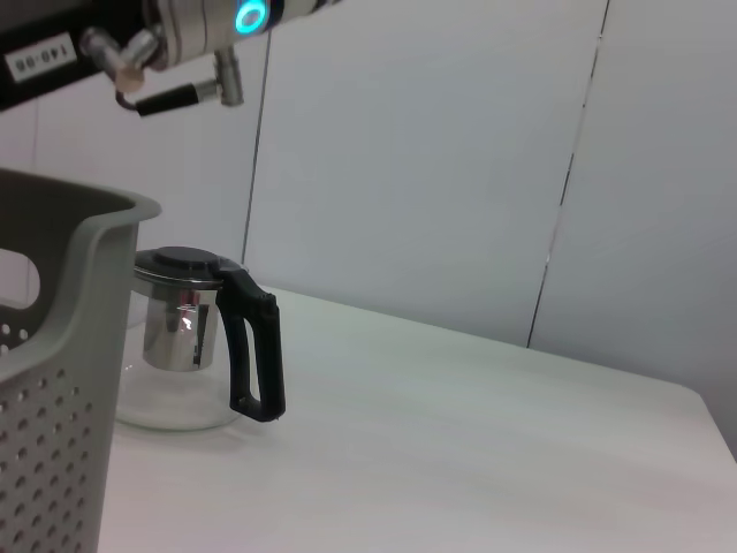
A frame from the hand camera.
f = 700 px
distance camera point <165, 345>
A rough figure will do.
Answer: Around 0.51 metres.
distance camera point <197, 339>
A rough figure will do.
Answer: Around 0.51 metres.
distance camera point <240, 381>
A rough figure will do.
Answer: Around 0.51 metres.
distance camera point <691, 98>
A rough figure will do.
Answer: Around 0.80 metres.
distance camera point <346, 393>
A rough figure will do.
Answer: Around 0.64 metres.
